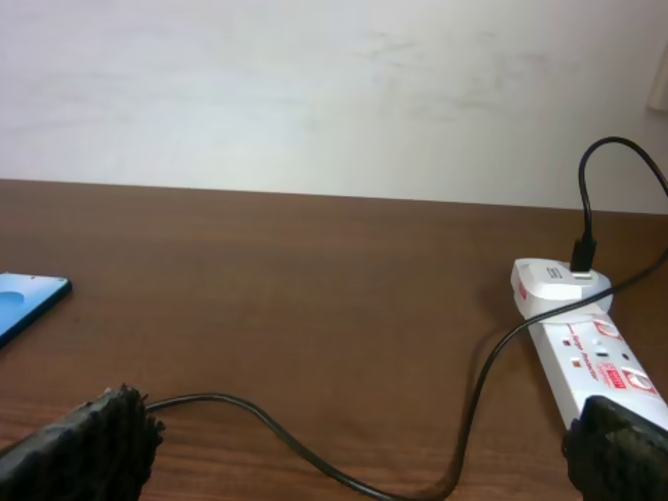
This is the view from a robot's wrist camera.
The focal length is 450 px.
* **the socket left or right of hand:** right
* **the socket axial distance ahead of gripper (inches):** 7.7
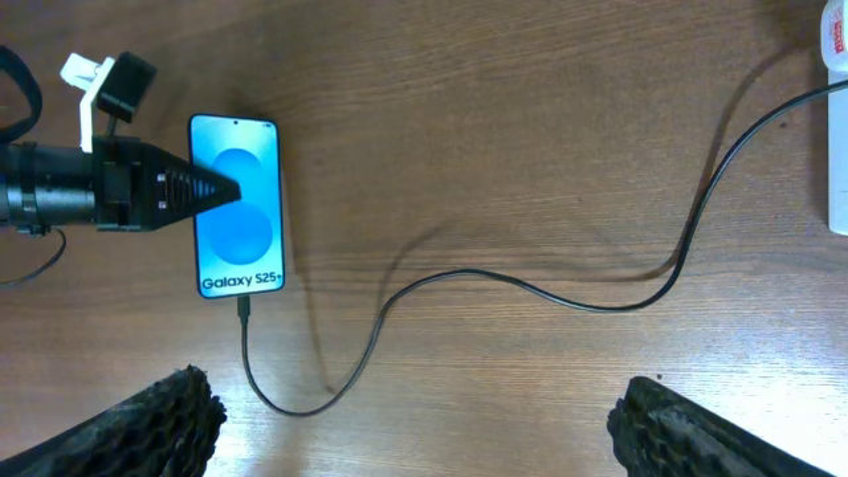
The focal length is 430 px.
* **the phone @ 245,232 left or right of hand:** left
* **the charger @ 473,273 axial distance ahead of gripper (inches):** 9.9
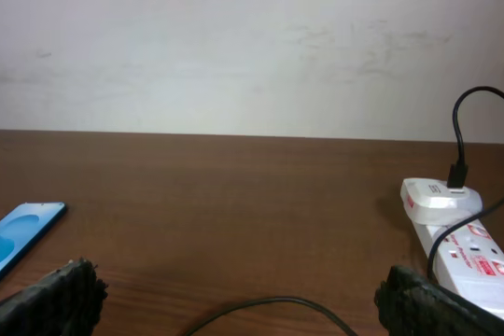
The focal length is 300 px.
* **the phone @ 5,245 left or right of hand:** left
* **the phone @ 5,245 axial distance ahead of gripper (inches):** 8.5
